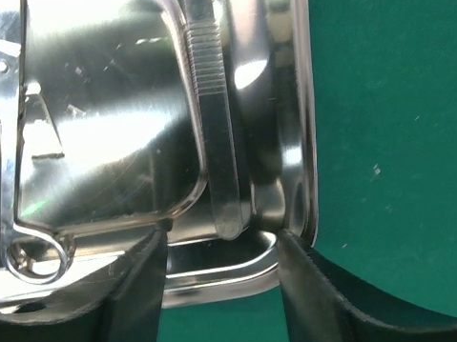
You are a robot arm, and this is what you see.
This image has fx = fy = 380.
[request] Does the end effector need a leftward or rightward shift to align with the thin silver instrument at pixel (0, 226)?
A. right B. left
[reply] B.
